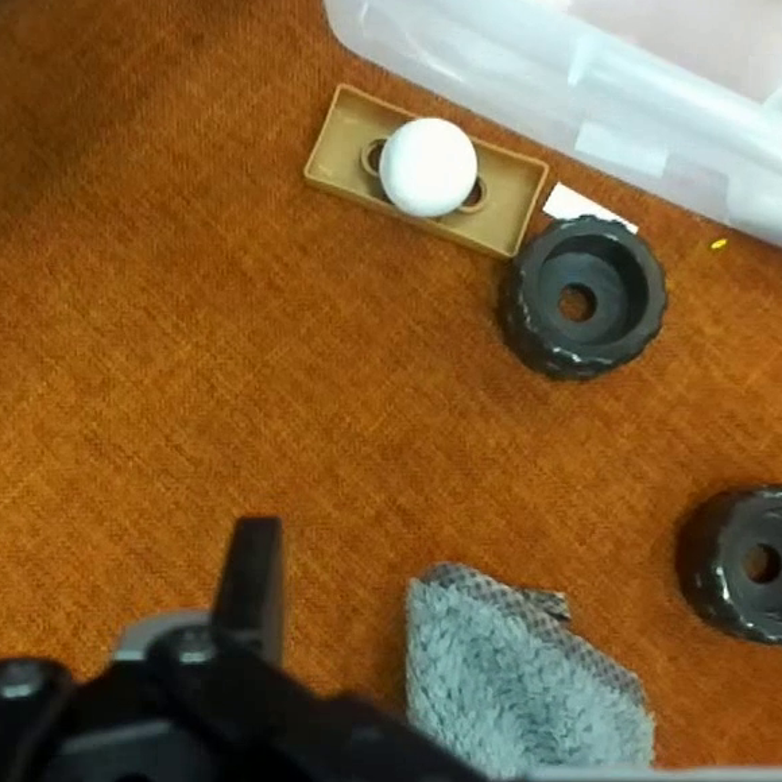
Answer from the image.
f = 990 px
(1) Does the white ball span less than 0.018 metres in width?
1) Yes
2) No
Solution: 2
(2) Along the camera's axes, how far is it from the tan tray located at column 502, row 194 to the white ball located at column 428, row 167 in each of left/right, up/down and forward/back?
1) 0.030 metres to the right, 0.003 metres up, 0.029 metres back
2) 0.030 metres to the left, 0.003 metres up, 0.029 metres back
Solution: 2
